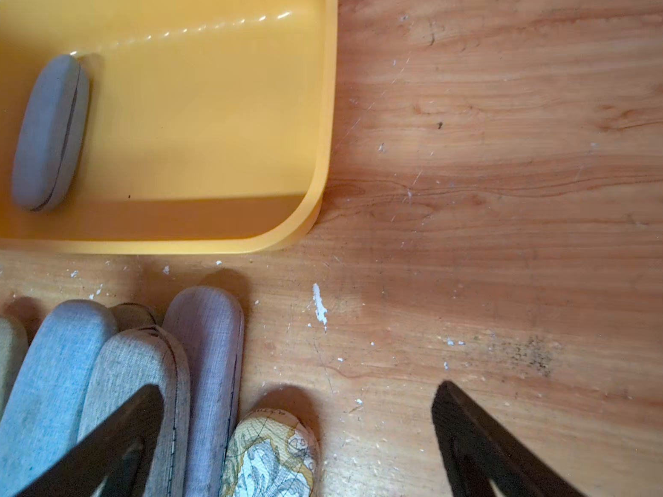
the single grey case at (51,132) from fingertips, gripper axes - 10 inches left, 2 inches up and 9 inches forward
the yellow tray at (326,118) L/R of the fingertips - right
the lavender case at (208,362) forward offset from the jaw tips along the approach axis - 3 inches
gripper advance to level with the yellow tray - 4 inches
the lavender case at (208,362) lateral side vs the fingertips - left
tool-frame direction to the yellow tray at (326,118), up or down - up
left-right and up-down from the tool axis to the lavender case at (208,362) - 2 inches left and 3 inches down
